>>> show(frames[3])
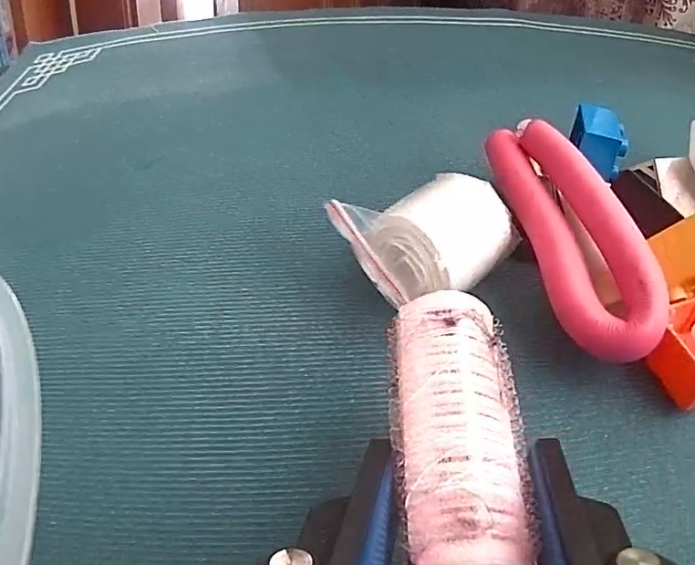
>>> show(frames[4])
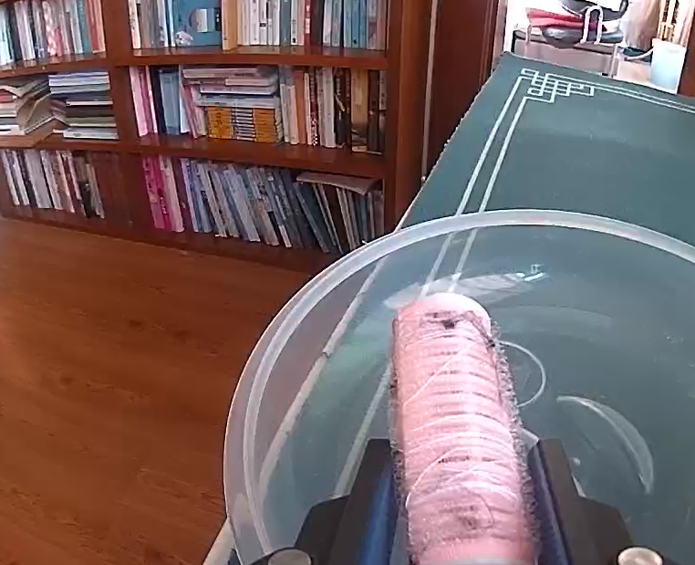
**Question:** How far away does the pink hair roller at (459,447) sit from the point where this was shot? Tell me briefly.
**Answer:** Maybe 0.101 m.

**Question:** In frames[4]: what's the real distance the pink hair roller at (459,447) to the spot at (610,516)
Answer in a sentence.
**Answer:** I get 0.031 m.

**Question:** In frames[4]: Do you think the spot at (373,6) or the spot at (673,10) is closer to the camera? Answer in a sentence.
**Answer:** I'd say the spot at (373,6).

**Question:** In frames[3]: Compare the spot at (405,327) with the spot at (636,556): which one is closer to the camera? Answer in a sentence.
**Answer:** It's the spot at (636,556).

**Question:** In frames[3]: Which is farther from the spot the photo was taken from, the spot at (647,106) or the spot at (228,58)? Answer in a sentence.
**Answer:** That would be the spot at (228,58).

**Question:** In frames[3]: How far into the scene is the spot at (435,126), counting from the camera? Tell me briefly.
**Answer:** 0.298 m.

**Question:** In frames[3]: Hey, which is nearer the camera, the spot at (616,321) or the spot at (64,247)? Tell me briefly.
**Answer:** Closer: the spot at (616,321)

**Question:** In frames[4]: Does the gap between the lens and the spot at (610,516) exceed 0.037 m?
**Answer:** Yep.

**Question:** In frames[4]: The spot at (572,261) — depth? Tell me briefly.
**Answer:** Roughly 0.236 m from the viewpoint.

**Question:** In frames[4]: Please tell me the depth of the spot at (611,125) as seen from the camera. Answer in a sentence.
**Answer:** It's roughly 0.411 m from the lens.

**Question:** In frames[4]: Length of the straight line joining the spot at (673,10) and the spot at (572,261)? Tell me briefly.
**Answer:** Approximately 3.893 m.

